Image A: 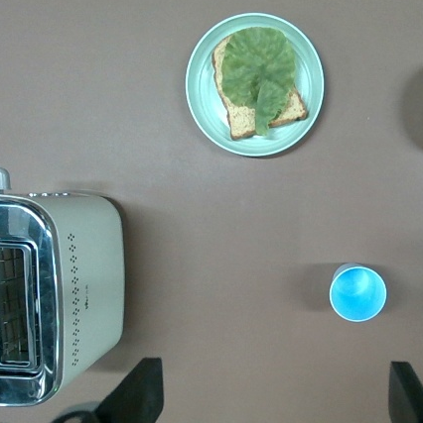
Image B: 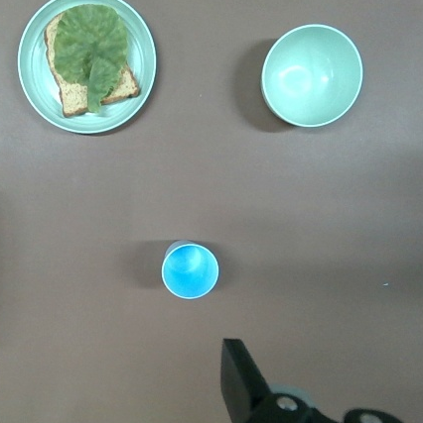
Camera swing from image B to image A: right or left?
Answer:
Left.
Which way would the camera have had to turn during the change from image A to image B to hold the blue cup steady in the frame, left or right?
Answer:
Left.
